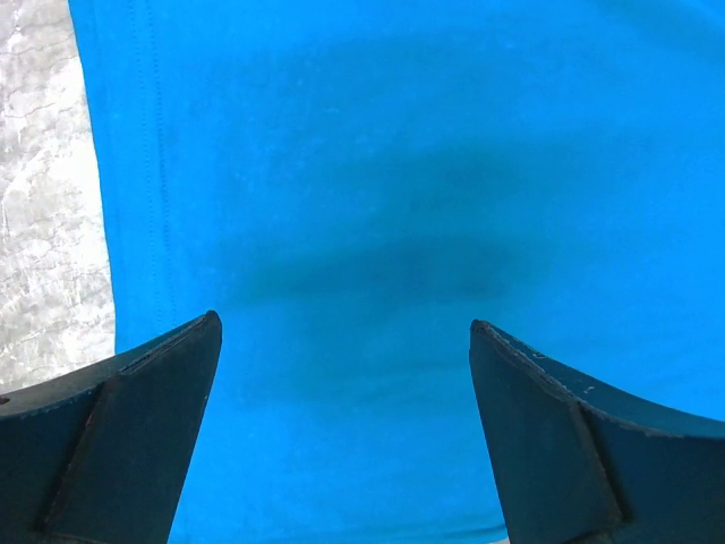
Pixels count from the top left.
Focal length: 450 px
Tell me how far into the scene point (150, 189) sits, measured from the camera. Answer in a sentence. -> Seen from the camera, point (150, 189) lies at a depth of 19.4 centimeters.
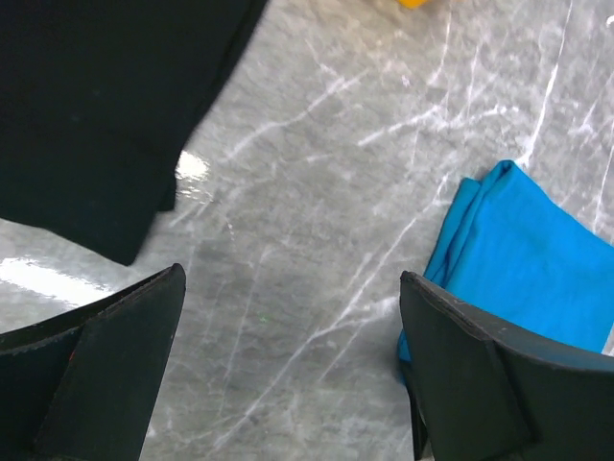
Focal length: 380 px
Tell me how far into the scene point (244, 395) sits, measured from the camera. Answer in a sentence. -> Seen from the camera, point (244, 395) lies at a depth of 27.1 centimeters.
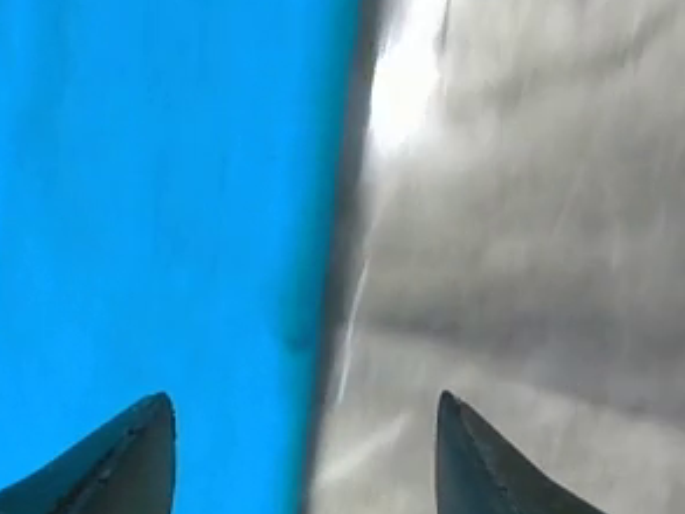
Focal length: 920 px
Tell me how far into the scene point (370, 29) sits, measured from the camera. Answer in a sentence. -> Seen from the camera, point (370, 29) lies at a depth of 14.2 centimeters.
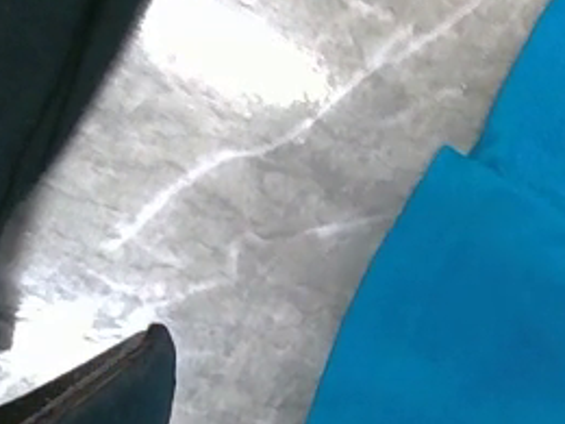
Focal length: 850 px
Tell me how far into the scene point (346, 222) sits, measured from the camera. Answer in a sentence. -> Seen from the camera, point (346, 222) lies at a depth of 26.0 centimeters.
